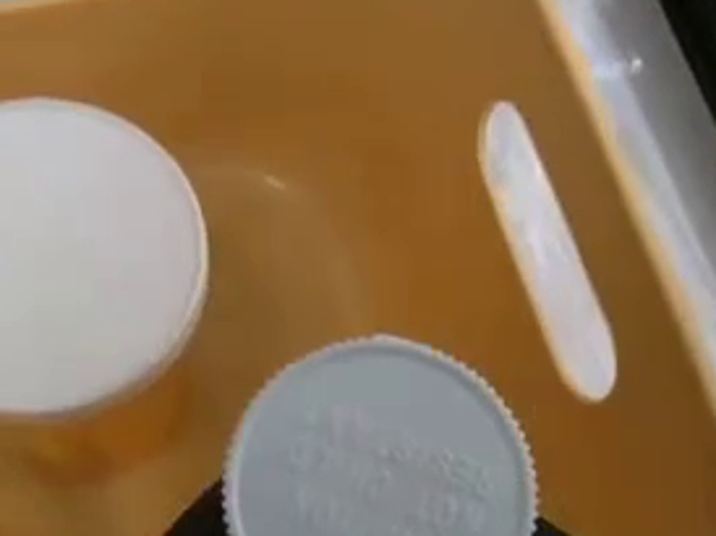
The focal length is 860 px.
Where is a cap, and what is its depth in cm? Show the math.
Location: (380, 466)
Opposite edges: (226, 494), (534, 494)
Apparent span = 534 - 226 = 308 px
True span ~ 2.6 cm
Distance from the camera = focal length * true span / apparent span = 860 * 2.6 / 308 = 7.3 cm
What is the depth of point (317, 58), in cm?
14.3
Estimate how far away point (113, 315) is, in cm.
10.5
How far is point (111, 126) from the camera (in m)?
0.111
